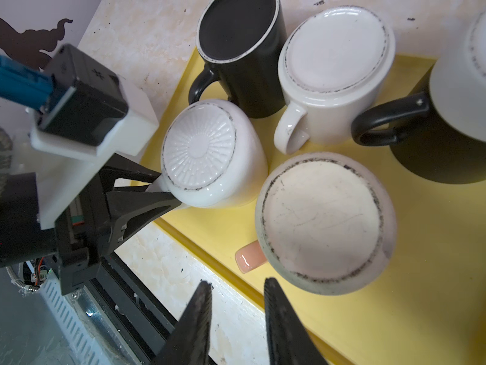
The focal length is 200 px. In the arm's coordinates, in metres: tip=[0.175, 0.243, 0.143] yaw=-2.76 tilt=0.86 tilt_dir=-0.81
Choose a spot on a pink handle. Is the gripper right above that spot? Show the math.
Pink handle: pixel (251, 257)
Going straight down, the gripper lands at: (285, 264)
Error right in the image: about -0.018 m
Error up in the image: about 0.009 m
Image right, in the arm's axes = (cos(yaw), sin(yaw)) = (cos(-2.76), sin(-2.76)) = (-0.928, -0.372)
Image up, in the arm's axes = (-sin(yaw), cos(yaw)) = (0.372, -0.928)
Move = error right * image right + error up * image up = -0.018 * (-0.928, -0.372) + 0.009 * (0.372, -0.928) = (0.020, -0.002) m
Goal = tip + move = (0.175, 0.243) + (0.020, -0.002) = (0.195, 0.241) m
Distance to move = sqrt(0.020^2 + (-0.002)^2) = 0.02010 m
Lined up (within 0.02 m)? 0.02010 >= 0.02, so no
